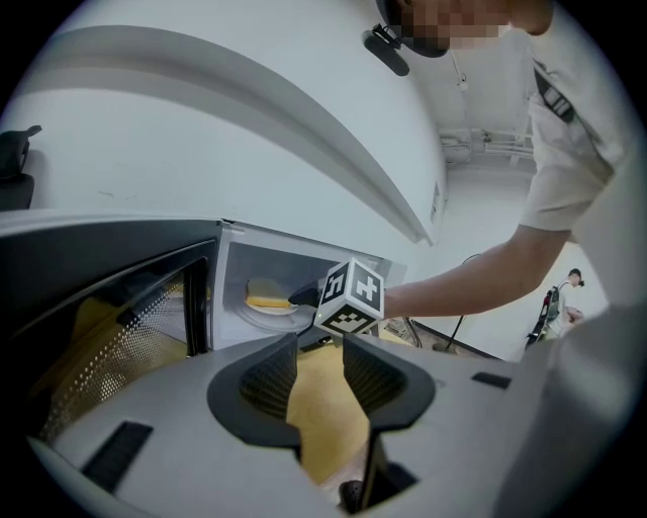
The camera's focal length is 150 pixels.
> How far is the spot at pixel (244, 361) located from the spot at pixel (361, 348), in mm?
Around 68 mm, point to point.
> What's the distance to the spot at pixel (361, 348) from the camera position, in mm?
I'd estimate 86 mm.
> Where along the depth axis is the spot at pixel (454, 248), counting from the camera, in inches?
Looks like 85.5 in.
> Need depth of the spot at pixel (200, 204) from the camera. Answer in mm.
Looks like 418 mm.
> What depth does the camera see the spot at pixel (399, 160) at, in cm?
92.4 cm, roughly.
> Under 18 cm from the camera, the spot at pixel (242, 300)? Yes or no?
no
